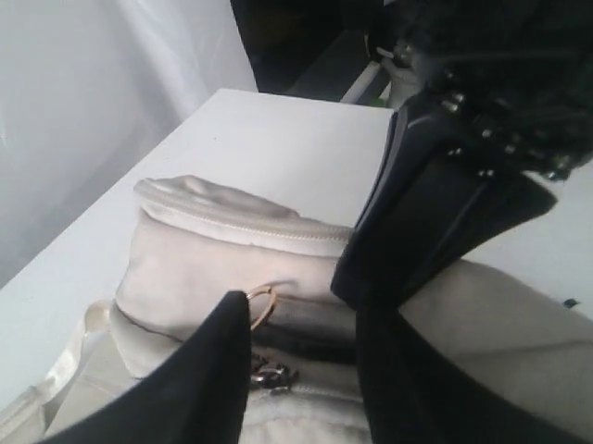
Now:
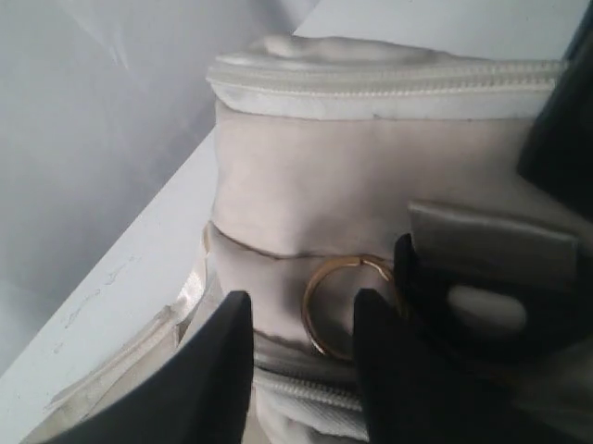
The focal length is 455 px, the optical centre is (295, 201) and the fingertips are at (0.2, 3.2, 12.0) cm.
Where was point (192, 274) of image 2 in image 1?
[64, 353]
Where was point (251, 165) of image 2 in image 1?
[159, 260]
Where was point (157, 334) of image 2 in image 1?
[20, 415]
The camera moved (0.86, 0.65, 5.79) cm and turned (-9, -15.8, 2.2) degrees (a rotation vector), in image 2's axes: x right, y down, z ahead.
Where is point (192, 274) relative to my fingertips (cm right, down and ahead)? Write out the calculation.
Same point in image 1: (64, 353)
Lens distortion: small, but the point shifts too little to triangulate reliably
Depth ≈ 34.2 cm
Right of the camera = (x - centre x) × depth / focal length = (192 - 295) × 34.2 / 455 = -7.7 cm
Down from the camera = (y - centre y) × depth / focal length = (274 - 201) × 34.2 / 455 = 5.5 cm
Offset = (right, down, depth) - fingertips = (-7.7, 5.5, 34.2) - (0.2, 3.2, 12.0) = (-7.9, 2.3, 22.2) cm
Between the fingers? no
